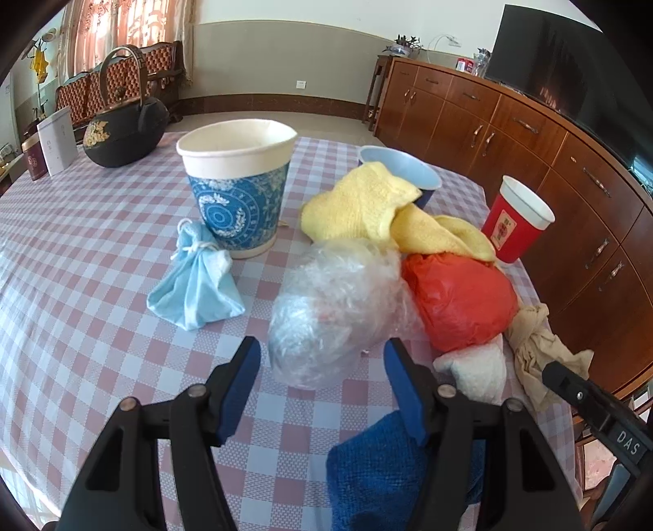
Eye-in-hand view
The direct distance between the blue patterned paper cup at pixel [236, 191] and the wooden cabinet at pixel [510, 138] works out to 1135 mm.
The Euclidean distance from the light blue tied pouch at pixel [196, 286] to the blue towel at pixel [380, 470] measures 122 mm.
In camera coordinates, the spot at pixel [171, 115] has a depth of 1577 mm.
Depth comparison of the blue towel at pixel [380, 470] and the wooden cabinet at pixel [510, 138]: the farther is the wooden cabinet.
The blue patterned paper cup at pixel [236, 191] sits 130 mm from the camera.
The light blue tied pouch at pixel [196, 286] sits 124 mm from the camera.
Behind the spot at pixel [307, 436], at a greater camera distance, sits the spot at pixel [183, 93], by 1560 mm.
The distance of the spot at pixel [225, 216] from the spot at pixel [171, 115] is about 2369 mm.
